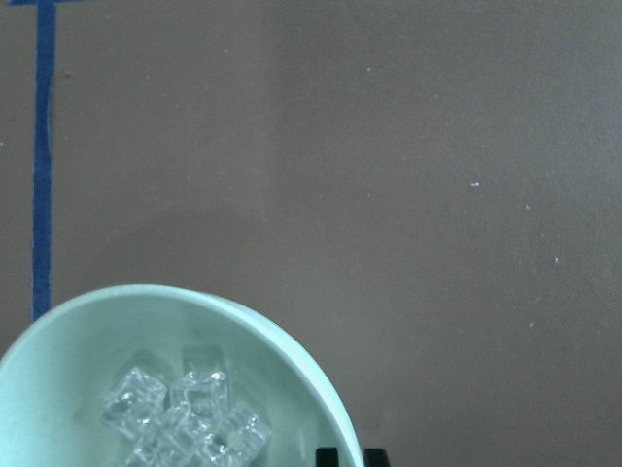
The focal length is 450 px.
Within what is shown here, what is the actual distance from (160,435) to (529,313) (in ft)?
0.486

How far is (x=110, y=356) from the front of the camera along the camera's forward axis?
16.8 centimetres

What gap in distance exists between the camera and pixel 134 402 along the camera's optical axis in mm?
173

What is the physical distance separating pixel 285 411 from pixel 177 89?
13.7 centimetres

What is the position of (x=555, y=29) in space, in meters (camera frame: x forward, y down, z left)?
(0.164, -0.074, -0.089)

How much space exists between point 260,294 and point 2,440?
10.5 centimetres

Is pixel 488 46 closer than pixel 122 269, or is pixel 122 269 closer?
pixel 488 46

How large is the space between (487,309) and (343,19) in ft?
0.413

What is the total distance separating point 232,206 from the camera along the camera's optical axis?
7.40 inches

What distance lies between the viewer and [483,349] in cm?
17.2

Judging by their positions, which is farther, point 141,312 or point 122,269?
point 122,269

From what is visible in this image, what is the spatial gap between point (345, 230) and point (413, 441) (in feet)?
0.288

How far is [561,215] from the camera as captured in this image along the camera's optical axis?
166 millimetres

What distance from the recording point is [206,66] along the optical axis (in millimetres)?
188

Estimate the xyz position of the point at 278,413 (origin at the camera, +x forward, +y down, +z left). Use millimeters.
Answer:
(169, 68, 13)

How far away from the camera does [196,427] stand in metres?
0.171

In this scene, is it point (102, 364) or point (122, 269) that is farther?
point (122, 269)

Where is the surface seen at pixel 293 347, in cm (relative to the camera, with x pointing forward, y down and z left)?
(17.5, 4.5, 0.7)

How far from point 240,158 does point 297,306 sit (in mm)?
66

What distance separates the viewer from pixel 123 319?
0.164 m

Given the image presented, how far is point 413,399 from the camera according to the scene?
177mm
